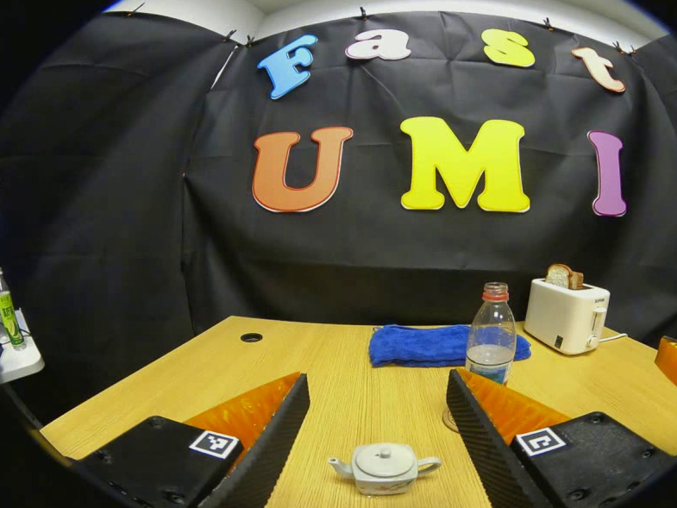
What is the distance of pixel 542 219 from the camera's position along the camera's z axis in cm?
54.9

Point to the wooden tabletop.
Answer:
(341,379)

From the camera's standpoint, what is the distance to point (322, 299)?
0.72 m

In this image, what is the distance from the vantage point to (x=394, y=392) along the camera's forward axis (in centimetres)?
37.9

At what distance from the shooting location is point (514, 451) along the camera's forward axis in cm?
5.3

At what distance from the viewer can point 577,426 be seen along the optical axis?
48 millimetres

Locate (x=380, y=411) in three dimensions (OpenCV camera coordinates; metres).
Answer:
(0.051, 0.255, 0.330)

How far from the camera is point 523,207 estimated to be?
1.852 feet

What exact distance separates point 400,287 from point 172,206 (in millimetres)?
740

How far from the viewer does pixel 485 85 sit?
1.885 ft

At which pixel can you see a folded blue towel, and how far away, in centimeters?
[423,348], 48.4 centimeters

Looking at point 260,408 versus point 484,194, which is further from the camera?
point 484,194

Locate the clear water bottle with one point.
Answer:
(492, 335)

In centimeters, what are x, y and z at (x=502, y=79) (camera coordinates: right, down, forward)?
(45.3, -60.5, 55.4)

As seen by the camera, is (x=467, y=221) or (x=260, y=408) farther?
(x=467, y=221)

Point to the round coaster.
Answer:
[448, 418]

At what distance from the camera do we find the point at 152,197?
0.69 metres

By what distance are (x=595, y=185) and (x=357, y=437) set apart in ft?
2.81

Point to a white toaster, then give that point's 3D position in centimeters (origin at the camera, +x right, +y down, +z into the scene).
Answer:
(567, 316), at (45.1, 14.1, 39.8)

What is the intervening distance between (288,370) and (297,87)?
3.008 ft

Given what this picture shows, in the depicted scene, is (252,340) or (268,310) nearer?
(252,340)

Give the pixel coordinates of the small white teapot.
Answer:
(385, 469)

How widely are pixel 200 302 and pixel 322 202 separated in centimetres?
52.7
